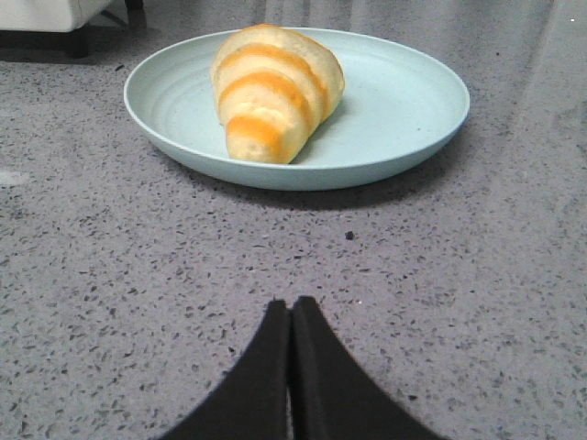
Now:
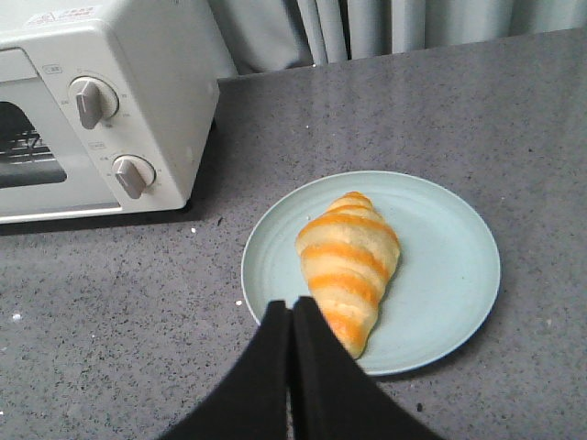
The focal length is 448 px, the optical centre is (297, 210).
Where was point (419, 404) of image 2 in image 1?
[350, 233]
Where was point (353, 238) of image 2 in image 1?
[287, 45]
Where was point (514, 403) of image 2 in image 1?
[481, 239]
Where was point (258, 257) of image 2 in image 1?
[158, 84]
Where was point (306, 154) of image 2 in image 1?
hidden
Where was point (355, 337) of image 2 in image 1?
[271, 143]
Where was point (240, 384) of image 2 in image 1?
on the gripper
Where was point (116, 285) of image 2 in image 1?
out of view
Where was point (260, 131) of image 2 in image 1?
[195, 16]
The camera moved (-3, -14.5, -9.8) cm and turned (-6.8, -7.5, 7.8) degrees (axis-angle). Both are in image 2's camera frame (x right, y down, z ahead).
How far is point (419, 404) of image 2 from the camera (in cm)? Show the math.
In image 1: (350, 233)
Lens distortion: small
With the camera's turn undone = (350, 233) rotated by (6.8, 7.5, -7.8) degrees = (410, 168)
Shift in y = 168 - 404 = -236 px
Pixels from centre = 168 - 210 = -42 px
Depth = (focal length × move down - pixels from centre × move ahead) / shift = (448 × (-14.5) - (-42) × (-9.8)) / (-236) = (-6496 - 411.6) / (-236) = -6907.6 / (-236) = 29.3 cm
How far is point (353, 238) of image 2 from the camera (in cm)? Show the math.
In image 1: (287, 45)
Lens distortion: small
With the camera's turn undone = (287, 45) rotated by (6.8, 7.5, -7.8) degrees = (319, -20)
Shift in y = -20 - 238 = -258 px
Pixels from centre = -20 - 210 = -230 px
Depth = (focal length × move down - pixels from centre × move ahead) / shift = (448 × (-14.5) - (-230) × (-9.8)) / (-258) = (-6496 - 2254) / (-258) = -8750 / (-258) = 33.9 cm
